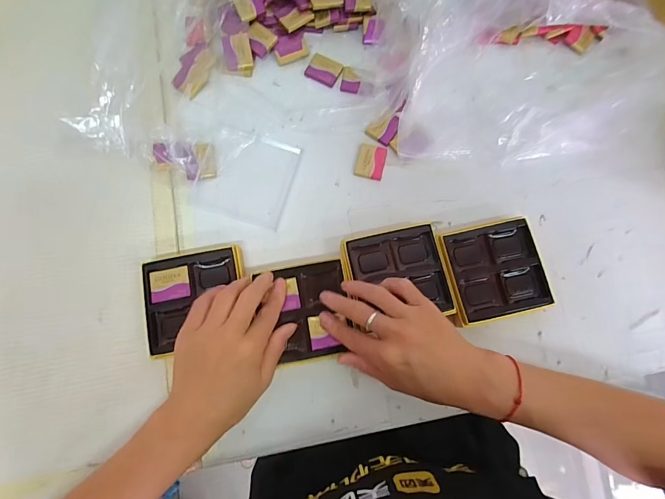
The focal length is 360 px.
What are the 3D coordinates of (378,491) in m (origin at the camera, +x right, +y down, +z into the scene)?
(0.037, 0.191, 0.282)

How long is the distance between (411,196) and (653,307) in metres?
0.284

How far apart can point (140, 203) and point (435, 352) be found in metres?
0.343

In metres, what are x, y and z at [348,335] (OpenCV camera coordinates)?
(0.015, 0.080, 0.332)

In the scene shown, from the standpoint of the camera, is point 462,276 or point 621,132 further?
point 621,132

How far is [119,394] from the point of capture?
0.357 metres

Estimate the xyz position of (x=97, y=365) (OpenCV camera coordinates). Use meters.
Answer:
(-0.241, 0.119, 0.365)

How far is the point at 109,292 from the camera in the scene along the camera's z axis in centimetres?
37.4

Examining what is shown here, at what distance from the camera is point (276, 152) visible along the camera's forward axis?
1.350ft

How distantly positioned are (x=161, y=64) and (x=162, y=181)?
0.151m

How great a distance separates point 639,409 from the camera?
0.295m

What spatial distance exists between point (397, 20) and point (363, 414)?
433mm

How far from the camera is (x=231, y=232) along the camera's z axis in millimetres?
398

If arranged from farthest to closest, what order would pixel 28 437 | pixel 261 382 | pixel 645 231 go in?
pixel 645 231, pixel 28 437, pixel 261 382

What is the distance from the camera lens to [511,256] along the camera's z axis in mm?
373

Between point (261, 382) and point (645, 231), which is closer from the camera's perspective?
point (261, 382)

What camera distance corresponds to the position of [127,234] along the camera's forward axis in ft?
1.268

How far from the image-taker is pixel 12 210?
0.379 metres

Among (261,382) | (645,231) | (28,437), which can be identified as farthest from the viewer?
(645,231)

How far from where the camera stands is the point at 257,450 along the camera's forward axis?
1.160 feet

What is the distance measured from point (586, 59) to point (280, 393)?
1.770 feet

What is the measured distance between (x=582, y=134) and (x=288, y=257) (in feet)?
1.234

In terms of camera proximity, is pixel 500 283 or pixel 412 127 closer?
pixel 500 283
